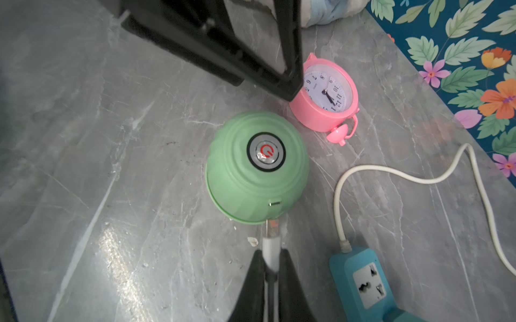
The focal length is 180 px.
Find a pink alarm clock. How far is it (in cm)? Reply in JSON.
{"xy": [325, 103], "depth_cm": 27.2}
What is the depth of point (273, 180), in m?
0.124
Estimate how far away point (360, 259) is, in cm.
20.8
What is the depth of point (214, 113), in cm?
25.3
